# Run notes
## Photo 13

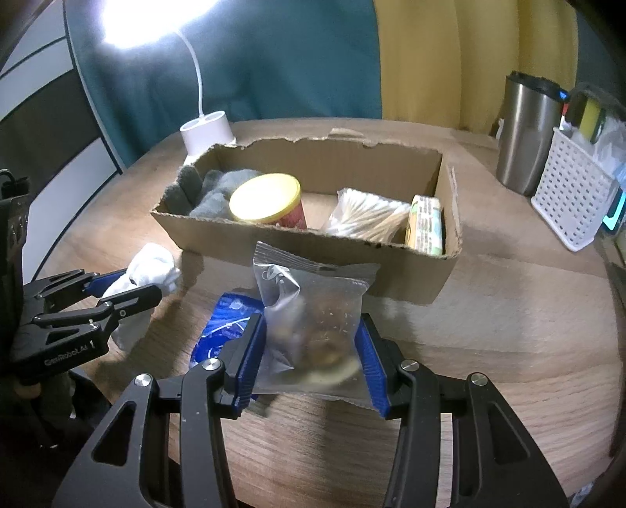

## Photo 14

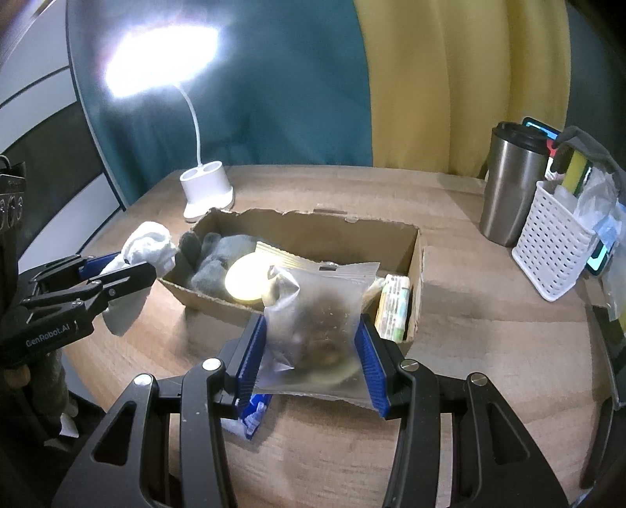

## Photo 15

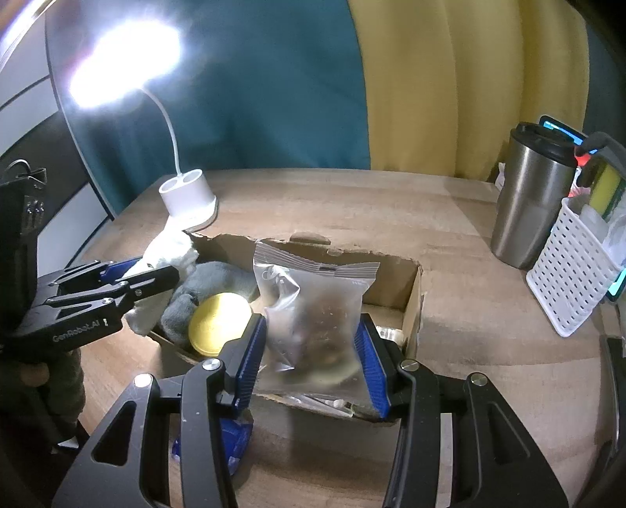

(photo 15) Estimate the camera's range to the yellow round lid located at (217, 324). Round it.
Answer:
7 inches
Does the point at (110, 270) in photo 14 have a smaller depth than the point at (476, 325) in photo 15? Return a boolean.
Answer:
true
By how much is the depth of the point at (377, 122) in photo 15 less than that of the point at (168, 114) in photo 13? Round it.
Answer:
7 inches
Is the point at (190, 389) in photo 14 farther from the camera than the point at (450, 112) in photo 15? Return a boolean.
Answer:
false
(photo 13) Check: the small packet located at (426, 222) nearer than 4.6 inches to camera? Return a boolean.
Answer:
false
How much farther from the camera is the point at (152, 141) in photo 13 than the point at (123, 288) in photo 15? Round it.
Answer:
17 inches
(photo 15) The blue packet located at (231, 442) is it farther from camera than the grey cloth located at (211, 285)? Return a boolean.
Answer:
false
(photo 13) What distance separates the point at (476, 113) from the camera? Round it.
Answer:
13 inches
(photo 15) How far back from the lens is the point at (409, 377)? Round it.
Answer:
3 inches
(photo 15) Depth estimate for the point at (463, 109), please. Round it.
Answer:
11 inches
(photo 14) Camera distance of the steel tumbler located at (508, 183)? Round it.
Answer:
8 inches
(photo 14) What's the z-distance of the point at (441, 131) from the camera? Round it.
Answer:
14 inches
